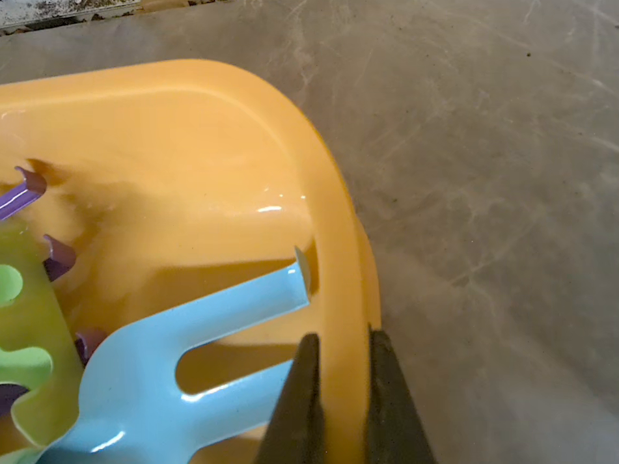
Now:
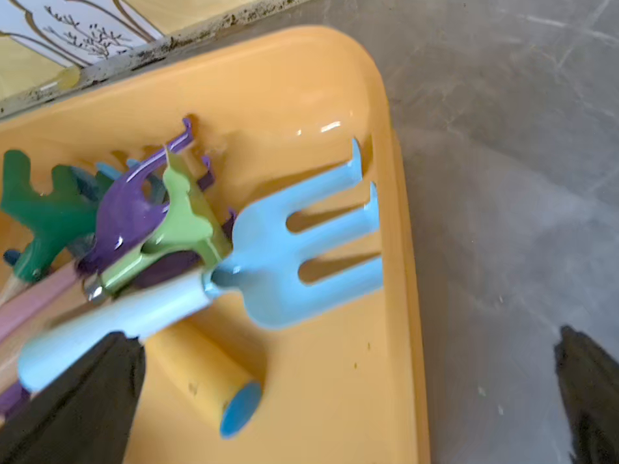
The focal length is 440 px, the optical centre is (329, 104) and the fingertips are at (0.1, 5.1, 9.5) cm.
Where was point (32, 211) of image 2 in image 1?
out of view
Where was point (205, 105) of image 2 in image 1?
[70, 145]
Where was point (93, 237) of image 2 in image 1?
out of view
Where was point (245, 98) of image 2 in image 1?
[131, 145]
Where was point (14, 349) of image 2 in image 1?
out of view
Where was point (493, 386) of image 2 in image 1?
out of view
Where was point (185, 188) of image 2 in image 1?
[13, 285]
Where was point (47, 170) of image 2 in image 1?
out of view
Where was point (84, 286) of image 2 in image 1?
out of view
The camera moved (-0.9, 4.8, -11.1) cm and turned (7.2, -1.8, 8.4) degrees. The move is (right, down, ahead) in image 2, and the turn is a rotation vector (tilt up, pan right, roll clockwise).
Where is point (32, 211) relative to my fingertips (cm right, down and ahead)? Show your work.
In image 1: out of view, so can't triangulate
Depth by eye ≈ 25.0 cm
Right of the camera ≈ -17.0 cm
Down from the camera ≈ 5.7 cm
From the fingertips = (right, down, depth) − fingertips = (-17.0, 5.7, 25.0) − (0.1, 5.1, 9.5) = (-17.1, 0.6, 15.5) cm
Between the fingers? no
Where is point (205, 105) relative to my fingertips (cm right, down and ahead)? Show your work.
In image 1: (70, 145)
Lens distortion: small
Corrected for the turn = (70, 145) rotated by (-7.2, 1.8, -8.4) degrees = (95, 237)
Shift in y = 237 − 105 = 132 px
Pixels from centre = 237 − 104 = 133 px
Depth = (focal length × move down − pixels from centre × move ahead) ÷ shift = (440 × 4.8 − 133 × (-11.1)) ÷ 132 = (2112 − (-1476.3)) ÷ 132 = 3588.3 ÷ 132 = 27.2 cm
Right of the camera = (x − centre x) × depth ÷ focal length = (205 − 329) × 27.2 ÷ 440 = -7.7 cm
Down from the camera = (y − centre y) × depth ÷ focal length = (105 − 104) × 27.2 ÷ 440 = 0.1 cm
From the fingertips = (right, down, depth) − fingertips = (-7.7, 0.1, 27.2) − (0.1, 5.1, 9.5) = (-7.8, -5.0, 17.7) cm
Between the fingers? no
